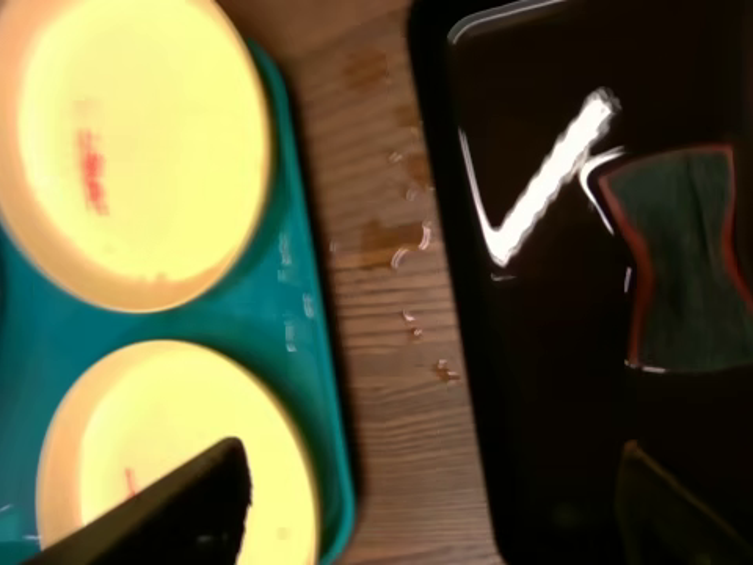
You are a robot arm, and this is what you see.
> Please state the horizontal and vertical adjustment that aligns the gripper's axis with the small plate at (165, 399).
Left by 0.158 meters, down by 0.117 meters.
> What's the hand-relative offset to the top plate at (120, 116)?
Left by 0.179 meters, up by 0.036 meters, forward by 0.227 meters.
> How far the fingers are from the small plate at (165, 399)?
0.260 meters.
